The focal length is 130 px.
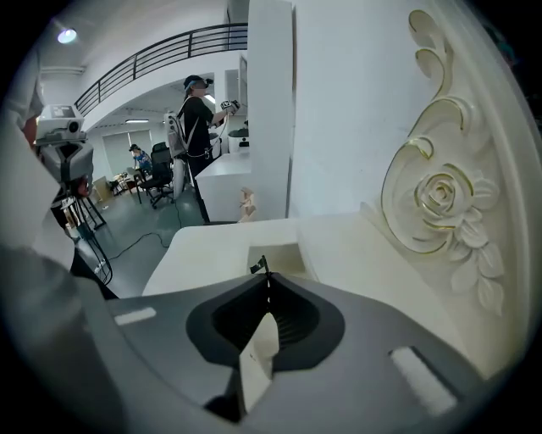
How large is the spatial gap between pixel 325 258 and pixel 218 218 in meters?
0.91

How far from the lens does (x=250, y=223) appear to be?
34.8cm

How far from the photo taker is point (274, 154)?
2.408ft

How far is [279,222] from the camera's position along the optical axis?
13.68 inches

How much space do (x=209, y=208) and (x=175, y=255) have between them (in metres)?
0.68

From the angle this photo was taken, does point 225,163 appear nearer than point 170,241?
Yes

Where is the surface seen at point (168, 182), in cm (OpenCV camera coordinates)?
(-194.6, -61.3, 198.8)

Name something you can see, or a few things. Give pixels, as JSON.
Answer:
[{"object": "distant people", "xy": [199, 111]}]

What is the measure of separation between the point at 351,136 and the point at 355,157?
0.06m

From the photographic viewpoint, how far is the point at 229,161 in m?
1.11

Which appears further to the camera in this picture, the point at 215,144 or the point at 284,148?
the point at 215,144

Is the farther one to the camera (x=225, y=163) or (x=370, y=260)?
(x=225, y=163)

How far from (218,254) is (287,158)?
69.7 cm

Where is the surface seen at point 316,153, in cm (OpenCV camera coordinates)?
(17.3, -24.0, 45.0)

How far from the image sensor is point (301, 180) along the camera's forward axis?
25.60 inches

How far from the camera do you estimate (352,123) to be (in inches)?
9.14

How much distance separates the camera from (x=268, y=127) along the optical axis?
642mm

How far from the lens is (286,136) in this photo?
2.229 ft
